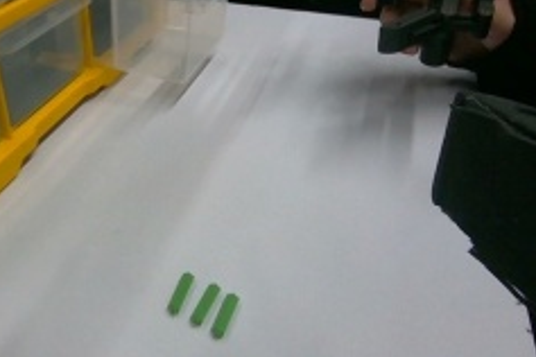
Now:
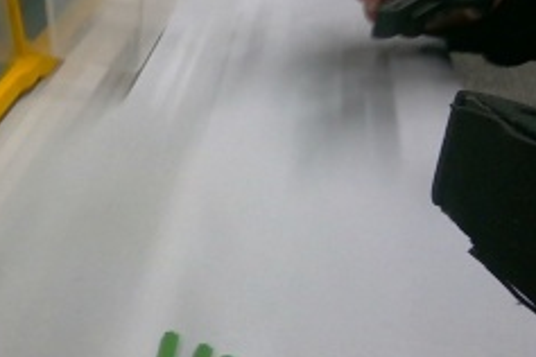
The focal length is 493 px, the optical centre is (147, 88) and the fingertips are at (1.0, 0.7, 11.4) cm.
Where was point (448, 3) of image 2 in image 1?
[448, 25]
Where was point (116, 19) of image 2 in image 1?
[173, 45]
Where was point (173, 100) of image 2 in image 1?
[214, 109]
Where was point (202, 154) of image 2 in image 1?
[232, 150]
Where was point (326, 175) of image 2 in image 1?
[337, 173]
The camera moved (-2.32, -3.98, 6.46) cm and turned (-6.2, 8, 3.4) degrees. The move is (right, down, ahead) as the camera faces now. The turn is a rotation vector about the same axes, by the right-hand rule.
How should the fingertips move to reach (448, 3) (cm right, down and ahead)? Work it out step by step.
Match in image 1: (448, 25)
Lens distortion: small
Corrected for the turn = (448, 25) rotated by (6.2, -8, -3.4) degrees = (360, -39)
Disparity in x = 360 - 448 = -88 px
Pixels from centre = 360 - 147 = 213 px
Depth = (focal length * move right - pixels from centre * move ahead) / disparity = (493 * (-2.32) - 213 * 6.46) / (-88) = (-1143.76 - 1375.98) / (-88) = -2519.74 / (-88) = 28.6 cm
Right of the camera: about 17.7 cm
Down from the camera: about -5.0 cm
From the fingertips = (right, down, depth) - fingertips = (17.7, -5.0, 28.6) - (1.0, 0.7, 11.4) = (16.7, -5.7, 17.2) cm
Between the fingers? no
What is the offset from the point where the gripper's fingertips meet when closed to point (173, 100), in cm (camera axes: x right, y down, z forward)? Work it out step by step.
Match in image 1: (214, 109)
Lens distortion: small
Corrected for the turn = (214, 109) rotated by (6.2, -8, -3.4) degrees = (144, 54)
Disparity in y = 54 - 100 = -46 px
Pixels from centre = 54 - 88 = -34 px
Depth = (focal length * move down - pixels from centre * move ahead) / disparity = (493 * (-3.98) - (-34) * 6.46) / (-46) = (-1962.14 - (-219.64)) / (-46) = -1742.5 / (-46) = 37.9 cm
Right of the camera = (x - centre x) * depth / focal length = (173 - 147) * 37.9 / 493 = 2.0 cm
Down from the camera = (y - centre y) * depth / focal length = (100 - 88) * 37.9 / 493 = 0.9 cm
From the fingertips = (right, down, depth) - fingertips = (2.0, 0.9, 37.9) - (1.0, 0.7, 11.4) = (1.0, 0.2, 26.5) cm
Between the fingers? no
